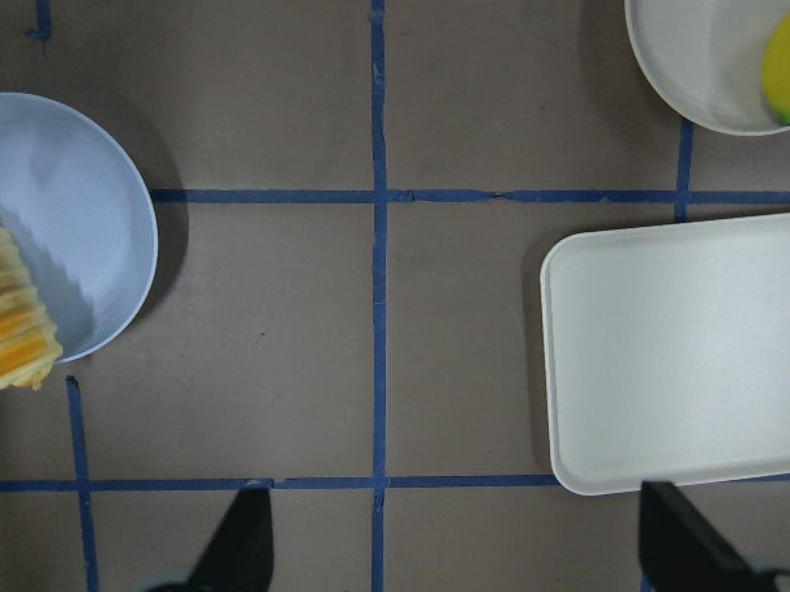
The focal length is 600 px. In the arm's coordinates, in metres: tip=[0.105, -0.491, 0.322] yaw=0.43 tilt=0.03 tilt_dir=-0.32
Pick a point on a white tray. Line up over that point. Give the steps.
White tray: at (683, 327)
Spot straight below the gripper: (412, 304)
Error right in the picture: about 0.222 m
Error up in the picture: about -0.024 m
Picture right, in the arm's axes = (cos(yaw), sin(yaw)) = (cos(0.43), sin(0.43)) = (0.909, 0.417)
Picture up, in the arm's axes = (-sin(yaw), cos(yaw)) = (-0.417, 0.909)
Move = error right * picture right + error up * picture up = 0.222 * (0.909, 0.417) + (-0.024) * (-0.417, 0.909) = (0.212, 0.071) m
Goal = tip + move = (0.105, -0.491) + (0.212, 0.071) = (0.317, -0.420) m
Distance to move = sqrt(0.212^2 + 0.071^2) = 0.224 m
Lined up to begin with (within 0.02 m)? 0.224 >= 0.02, so no
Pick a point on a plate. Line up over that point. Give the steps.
Plate: at (67, 191)
Spot straight below the gripper: (412, 304)
Error right in the picture: about -0.262 m
Error up in the picture: about 0.095 m
Picture right, in the arm's axes = (cos(yaw), sin(yaw)) = (cos(0.43), sin(0.43)) = (0.909, 0.417)
Picture up, in the arm's axes = (-sin(yaw), cos(yaw)) = (-0.417, 0.909)
Move = error right * picture right + error up * picture up = -0.262 * (0.909, 0.417) + 0.095 * (-0.417, 0.909) = (-0.278, -0.023) m
Goal = tip + move = (0.105, -0.491) + (-0.278, -0.023) = (-0.173, -0.514) m
Distance to move = sqrt((-0.278)^2 + (-0.023)^2) = 0.279 m
Lined up to begin with (within 0.02 m)? 0.279 >= 0.02, so no
